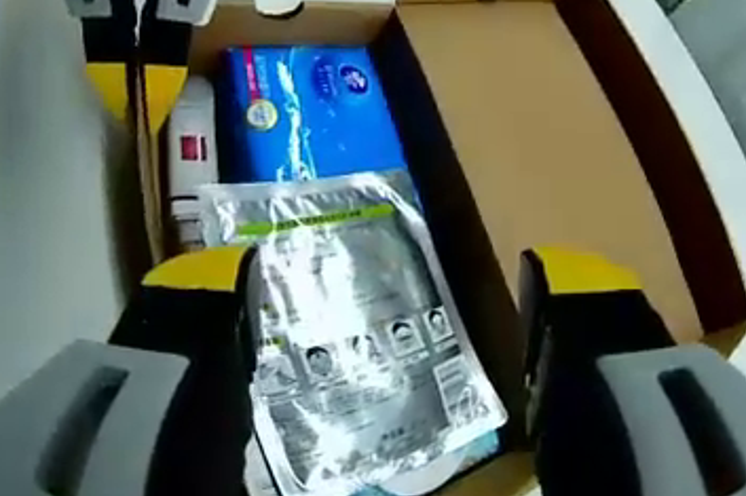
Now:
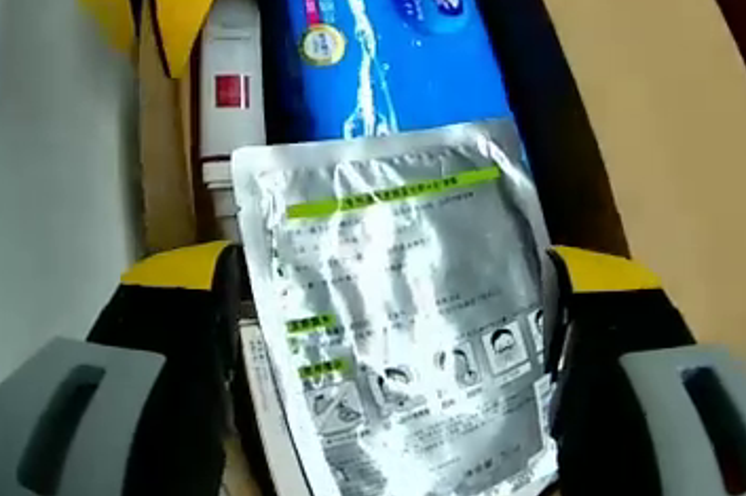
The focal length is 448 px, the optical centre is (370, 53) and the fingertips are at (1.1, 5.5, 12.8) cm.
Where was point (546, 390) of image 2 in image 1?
[446, 375]
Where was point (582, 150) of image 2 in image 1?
[457, 192]
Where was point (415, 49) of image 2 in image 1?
[330, 118]
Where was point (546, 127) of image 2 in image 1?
[431, 175]
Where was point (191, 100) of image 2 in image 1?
[160, 153]
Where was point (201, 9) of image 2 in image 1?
[177, 85]
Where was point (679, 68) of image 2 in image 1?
[548, 128]
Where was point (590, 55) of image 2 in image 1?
[468, 123]
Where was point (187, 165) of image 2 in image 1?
[157, 202]
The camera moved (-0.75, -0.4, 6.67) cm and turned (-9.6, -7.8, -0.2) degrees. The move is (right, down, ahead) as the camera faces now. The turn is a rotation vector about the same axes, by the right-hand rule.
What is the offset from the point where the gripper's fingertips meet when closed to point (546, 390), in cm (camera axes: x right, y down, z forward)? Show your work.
Match in image 1: (446, 375)
Lens distortion: too large to triangulate
Depth ≈ 13.0 cm
Right of the camera ≈ 7.0 cm
Down from the camera ≈ 13.5 cm
From the fingertips = (right, down, depth) - fingertips = (7.0, 13.5, 13.0) - (1.1, 5.5, 12.8) = (5.9, 8.0, 0.2) cm
Would the fingertips close on that exact spot? no
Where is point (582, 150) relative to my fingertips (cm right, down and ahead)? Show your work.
Match in image 1: (457, 192)
Lens distortion: too large to triangulate
Depth ≈ 16.4 cm
Right of the camera ≈ 8.6 cm
Down from the camera ≈ 4.0 cm
From the fingertips = (right, down, depth) - fingertips = (8.6, 4.0, 16.4) - (1.1, 5.5, 12.8) = (7.5, -1.5, 3.6) cm
Would the fingertips close on that exact spot? no
